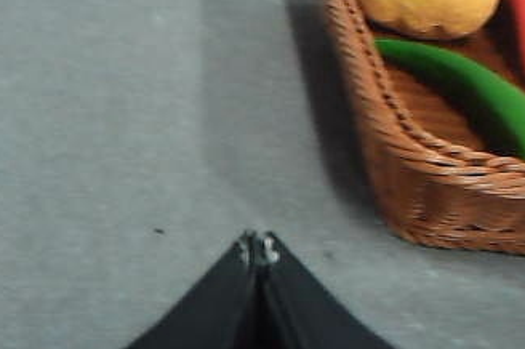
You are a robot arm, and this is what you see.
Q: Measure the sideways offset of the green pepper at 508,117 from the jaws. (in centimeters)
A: Right by 12.6 centimeters
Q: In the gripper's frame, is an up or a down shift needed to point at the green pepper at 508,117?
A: Down
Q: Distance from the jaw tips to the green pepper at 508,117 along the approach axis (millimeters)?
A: About 227 millimeters
